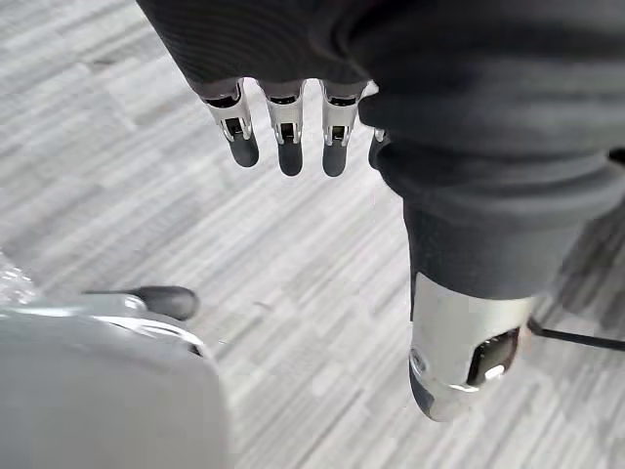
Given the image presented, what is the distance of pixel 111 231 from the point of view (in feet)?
1.537

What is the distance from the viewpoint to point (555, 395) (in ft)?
2.629

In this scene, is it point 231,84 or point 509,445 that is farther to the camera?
point 509,445

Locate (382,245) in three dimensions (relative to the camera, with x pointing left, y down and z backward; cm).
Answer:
(-13.1, 0.6, -64.2)

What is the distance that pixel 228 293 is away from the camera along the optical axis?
20.54 inches

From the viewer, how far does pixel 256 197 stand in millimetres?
559

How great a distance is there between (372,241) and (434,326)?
0.564 metres

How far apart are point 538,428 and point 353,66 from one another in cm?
103.8

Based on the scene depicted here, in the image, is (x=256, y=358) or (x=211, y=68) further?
(x=256, y=358)

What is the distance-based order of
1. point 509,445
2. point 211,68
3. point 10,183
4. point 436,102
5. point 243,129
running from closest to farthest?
point 436,102 < point 211,68 < point 243,129 < point 10,183 < point 509,445

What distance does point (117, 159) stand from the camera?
18.97 inches

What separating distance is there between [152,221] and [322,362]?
39.7 centimetres

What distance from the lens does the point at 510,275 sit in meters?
0.060

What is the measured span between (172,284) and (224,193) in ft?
0.591

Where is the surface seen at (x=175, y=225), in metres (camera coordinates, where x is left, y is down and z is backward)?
(0.251, -0.030, -0.505)

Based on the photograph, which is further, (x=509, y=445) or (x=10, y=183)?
(x=509, y=445)

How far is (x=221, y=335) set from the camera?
50.5 centimetres

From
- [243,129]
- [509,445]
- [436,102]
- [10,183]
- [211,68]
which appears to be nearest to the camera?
[436,102]

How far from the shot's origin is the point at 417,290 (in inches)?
3.08

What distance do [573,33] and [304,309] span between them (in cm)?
55.7

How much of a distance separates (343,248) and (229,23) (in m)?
0.551

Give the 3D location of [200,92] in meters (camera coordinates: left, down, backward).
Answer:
(0.046, -0.057, -0.113)

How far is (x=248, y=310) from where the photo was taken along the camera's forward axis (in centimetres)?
53.2
